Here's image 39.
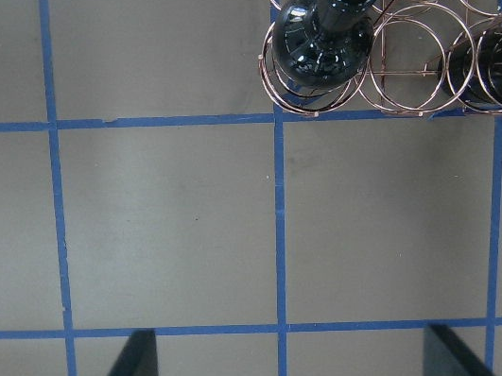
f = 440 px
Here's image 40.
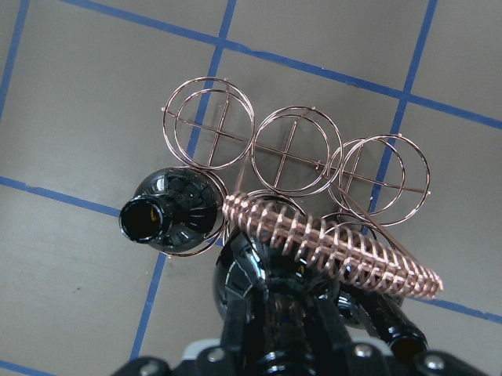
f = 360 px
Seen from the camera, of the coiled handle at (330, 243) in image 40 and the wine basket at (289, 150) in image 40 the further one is the wine basket.
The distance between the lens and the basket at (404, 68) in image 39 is 456 millimeters.
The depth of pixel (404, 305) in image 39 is 498 millimeters.
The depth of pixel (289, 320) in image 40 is 132 millimeters.
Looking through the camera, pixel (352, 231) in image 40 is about 140 millimeters away.
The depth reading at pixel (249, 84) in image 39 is 462 millimeters.
